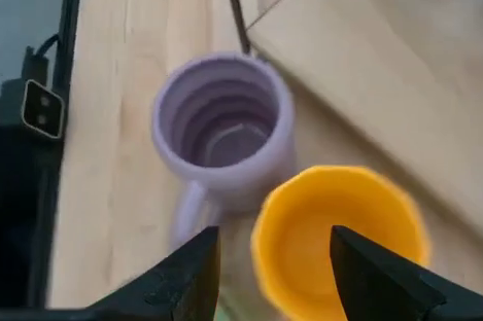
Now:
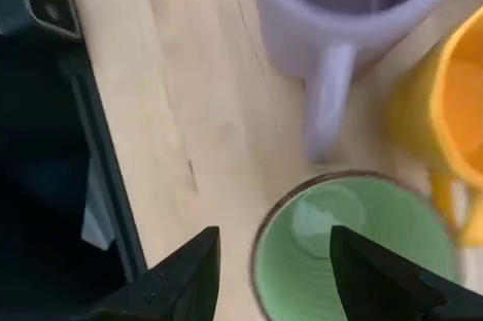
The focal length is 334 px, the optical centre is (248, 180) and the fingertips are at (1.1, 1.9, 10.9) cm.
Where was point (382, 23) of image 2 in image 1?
[229, 170]
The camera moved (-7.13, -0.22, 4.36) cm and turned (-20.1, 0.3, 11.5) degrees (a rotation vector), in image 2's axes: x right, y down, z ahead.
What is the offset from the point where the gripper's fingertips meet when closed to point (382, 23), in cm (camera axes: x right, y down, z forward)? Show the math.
Same point in image 1: (229, 170)
Lens distortion: small
Without the rotation = (229, 170) rotated by (20.1, -0.3, -11.5) degrees = (212, 52)
Parallax in x = 212 - 382 = -170 px
Pixels from centre = 212 - 248 = -36 px
Depth = (focal length * move right - pixels from centre * move ahead) / parallax = (334 * (-7.13) - (-36) * 4.36) / (-170) = (-2381.42 - (-156.96)) / (-170) = -2224.46 / (-170) = 13.1 cm
Right of the camera = (x - centre x) * depth / focal length = (382 - 248) * 13.1 / 334 = 5.3 cm
Down from the camera = (y - centre y) * depth / focal length = (23 - 180) * 13.1 / 334 = -6.2 cm
Offset = (right, down, depth) - fingertips = (5.3, -6.2, 13.1) - (1.1, 1.9, 10.9) = (4.2, -8.1, 2.2) cm
Is that point where the fingertips would close? no
